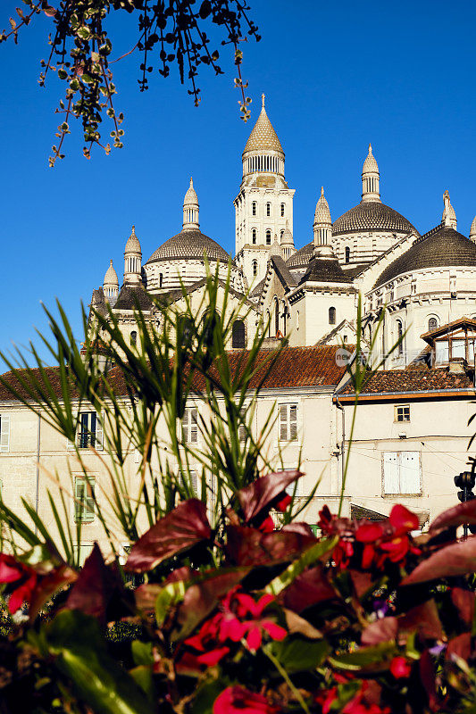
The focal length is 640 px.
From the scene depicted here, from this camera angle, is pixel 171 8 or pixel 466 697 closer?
pixel 466 697

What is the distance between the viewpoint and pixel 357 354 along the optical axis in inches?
63.5

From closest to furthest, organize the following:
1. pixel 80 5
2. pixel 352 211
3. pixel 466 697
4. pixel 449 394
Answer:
pixel 466 697 < pixel 80 5 < pixel 449 394 < pixel 352 211

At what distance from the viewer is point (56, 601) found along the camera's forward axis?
1.64 m

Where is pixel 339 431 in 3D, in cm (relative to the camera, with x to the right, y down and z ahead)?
(342, 251, 2141)

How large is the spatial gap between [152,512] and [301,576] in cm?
75

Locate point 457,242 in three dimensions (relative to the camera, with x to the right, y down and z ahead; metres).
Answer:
(16.94, -8.85, 49.06)

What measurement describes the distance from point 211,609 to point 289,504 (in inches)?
20.1

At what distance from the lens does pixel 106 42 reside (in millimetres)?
4020

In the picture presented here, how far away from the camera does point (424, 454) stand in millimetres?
19891

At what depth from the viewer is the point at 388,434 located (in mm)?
20453

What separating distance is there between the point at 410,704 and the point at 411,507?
19.3 metres

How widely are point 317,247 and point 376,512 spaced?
108 feet

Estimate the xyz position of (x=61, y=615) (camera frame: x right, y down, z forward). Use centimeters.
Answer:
(-31, 45, 111)

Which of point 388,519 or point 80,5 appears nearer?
point 388,519

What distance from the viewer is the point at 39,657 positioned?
113cm

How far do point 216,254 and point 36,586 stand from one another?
250 feet

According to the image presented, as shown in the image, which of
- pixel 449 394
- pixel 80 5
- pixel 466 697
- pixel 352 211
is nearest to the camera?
pixel 466 697

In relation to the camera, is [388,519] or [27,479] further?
[27,479]

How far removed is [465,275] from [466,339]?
82.7 feet

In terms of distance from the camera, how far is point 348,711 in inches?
43.8

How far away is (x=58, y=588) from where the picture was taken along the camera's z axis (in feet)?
3.99

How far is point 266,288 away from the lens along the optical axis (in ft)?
187
